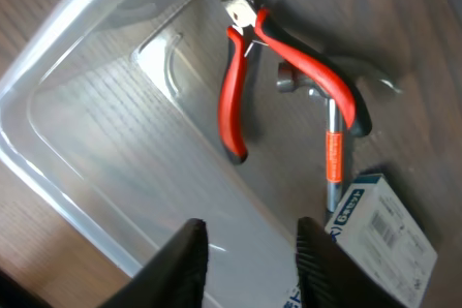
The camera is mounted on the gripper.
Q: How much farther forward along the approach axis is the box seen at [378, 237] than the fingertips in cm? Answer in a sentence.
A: Projected onto the approach axis, the distance from the fingertips to the box seen at [378, 237] comes to 7.6 cm.
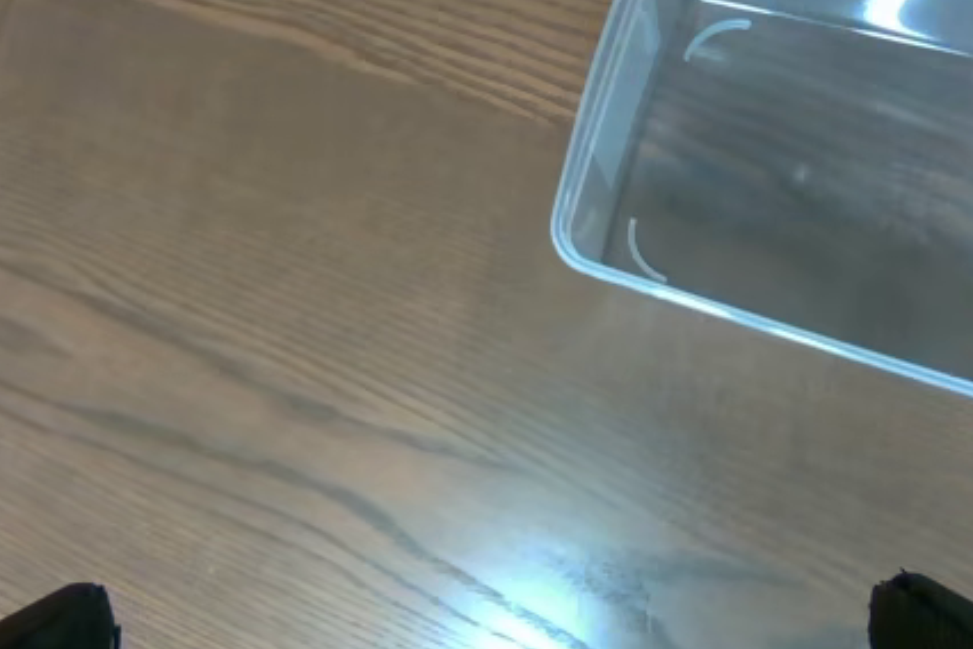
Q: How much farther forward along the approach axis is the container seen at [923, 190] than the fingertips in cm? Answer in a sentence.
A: Projected onto the approach axis, the distance from the fingertips to the container seen at [923, 190] comes to 30.3 cm.
